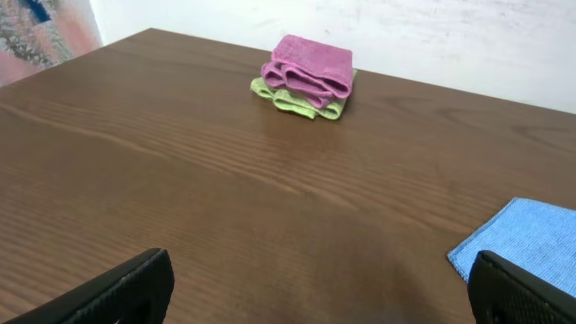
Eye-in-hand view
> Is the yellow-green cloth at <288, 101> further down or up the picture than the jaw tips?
In the picture, the yellow-green cloth at <288, 101> appears further up.
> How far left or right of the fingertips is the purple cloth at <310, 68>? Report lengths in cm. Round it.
About 1cm to the left.
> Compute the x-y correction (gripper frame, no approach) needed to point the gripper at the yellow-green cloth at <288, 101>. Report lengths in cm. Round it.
You'd move 4cm to the left and 6cm down.
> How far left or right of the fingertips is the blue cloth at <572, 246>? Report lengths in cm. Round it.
About 25cm to the right.
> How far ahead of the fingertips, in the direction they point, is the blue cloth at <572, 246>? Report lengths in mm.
I'd say 170mm.
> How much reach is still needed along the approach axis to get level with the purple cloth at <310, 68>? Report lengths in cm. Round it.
It's 36cm.
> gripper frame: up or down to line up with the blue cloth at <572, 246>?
Move the gripper down.
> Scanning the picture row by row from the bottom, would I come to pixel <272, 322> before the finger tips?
Yes.
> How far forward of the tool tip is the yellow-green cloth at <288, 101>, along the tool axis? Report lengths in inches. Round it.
14in.
